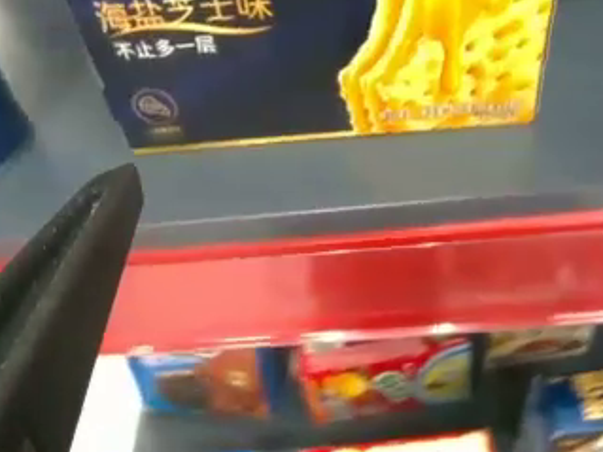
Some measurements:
| lens-to-dark blue cracker box at (331, 10) distance | 19.6 cm |
| front-most of point (422, 350), point (40, 112) | point (40, 112) |
| point (339, 326) distance to camera | 22.0 cm |
| point (312, 31) camera distance | 20.3 cm |
| distance camera to point (348, 137) | 23.6 cm |
